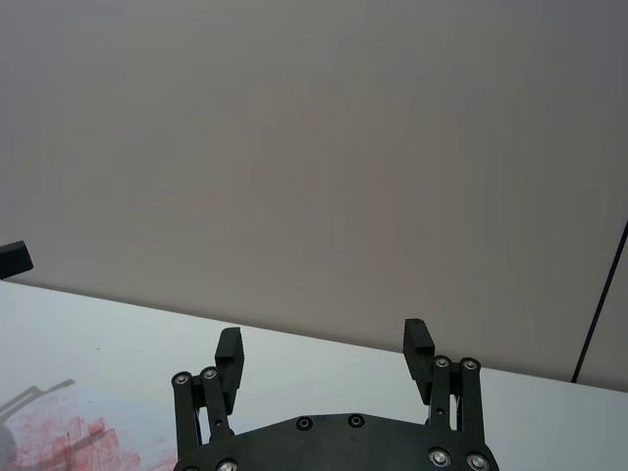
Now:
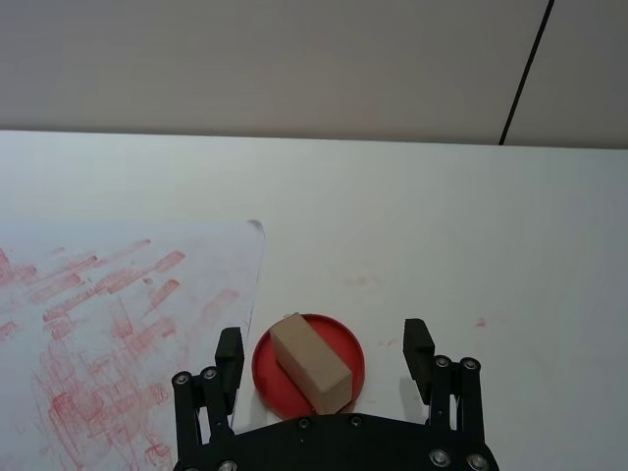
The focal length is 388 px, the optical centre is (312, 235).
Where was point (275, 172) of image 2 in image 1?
[355, 384]
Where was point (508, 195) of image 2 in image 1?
[590, 449]
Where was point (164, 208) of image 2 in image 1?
[254, 408]
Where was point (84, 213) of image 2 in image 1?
hidden
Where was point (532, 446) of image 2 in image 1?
out of view
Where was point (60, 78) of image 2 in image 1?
[188, 274]
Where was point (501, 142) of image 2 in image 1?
[574, 380]
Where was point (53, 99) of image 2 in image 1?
[177, 288]
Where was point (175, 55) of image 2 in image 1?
[283, 272]
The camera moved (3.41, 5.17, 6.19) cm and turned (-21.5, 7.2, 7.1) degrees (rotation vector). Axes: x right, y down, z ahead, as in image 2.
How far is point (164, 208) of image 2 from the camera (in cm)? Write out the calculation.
Same point in image 1: (254, 408)
Lens distortion: small
Without the rotation = (254, 408) rotated by (21.5, -7.2, -7.1) degrees = (222, 263)
Shift in x = 222 − 164 = 58 px
Pixels from centre = 222 − 312 = -90 px
Depth = (focal length × move right − pixels from centre × move ahead) ÷ shift = (388 × 3.41 − (-90) × 6.19) ÷ 58 = (1323.08 − (-557.1)) ÷ 58 = 1880.18 ÷ 58 = 32.4 cm
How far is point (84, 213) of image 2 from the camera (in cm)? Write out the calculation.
Same point in image 1: hidden, so can't triangulate
Estimated depth ≈ 32.1 cm
